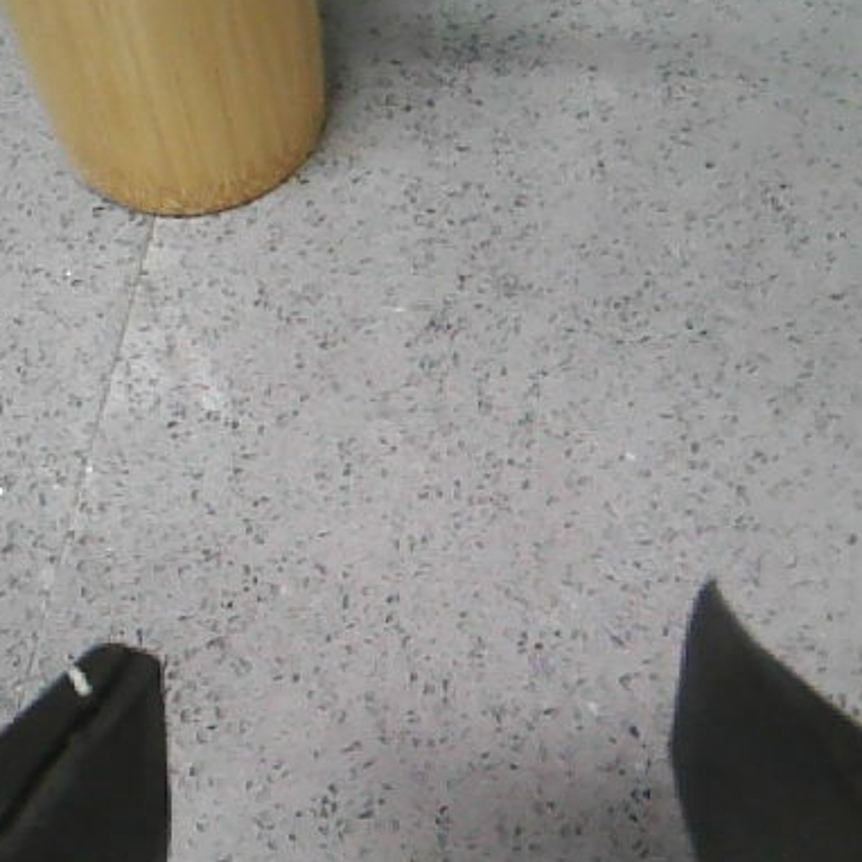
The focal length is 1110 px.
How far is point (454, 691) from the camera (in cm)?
24.9
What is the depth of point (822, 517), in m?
0.265
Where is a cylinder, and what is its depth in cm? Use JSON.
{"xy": [141, 32], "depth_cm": 25.9}
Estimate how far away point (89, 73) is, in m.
0.271
